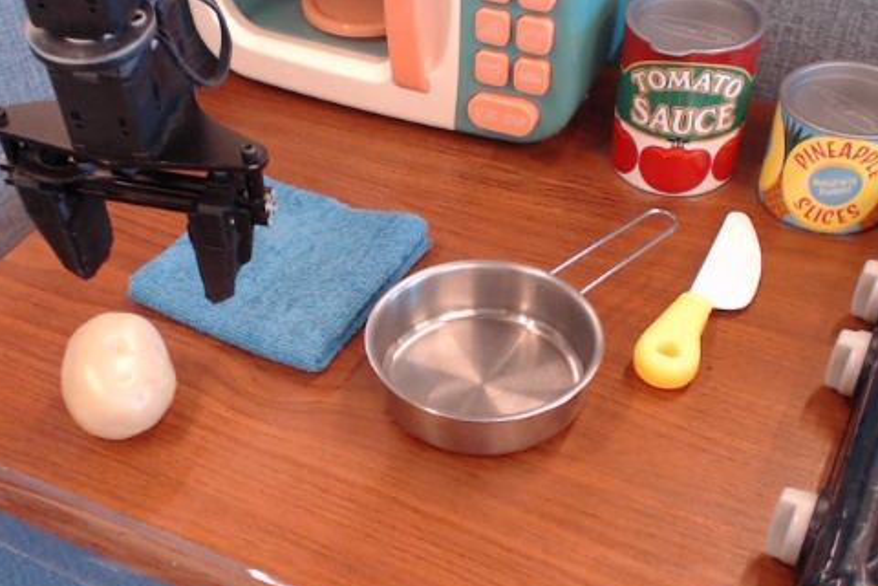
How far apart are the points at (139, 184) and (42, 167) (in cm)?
3.5
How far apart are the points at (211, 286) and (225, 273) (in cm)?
1.2
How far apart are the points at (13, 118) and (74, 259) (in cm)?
5.6
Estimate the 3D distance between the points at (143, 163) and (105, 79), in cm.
3.3
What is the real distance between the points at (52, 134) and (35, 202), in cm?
2.8
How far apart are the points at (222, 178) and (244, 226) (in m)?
0.022
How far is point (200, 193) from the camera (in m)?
0.389
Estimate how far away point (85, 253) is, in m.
0.425
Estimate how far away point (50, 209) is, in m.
0.399
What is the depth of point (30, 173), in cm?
39.2
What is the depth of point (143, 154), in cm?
37.2
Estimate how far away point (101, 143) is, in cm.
37.2
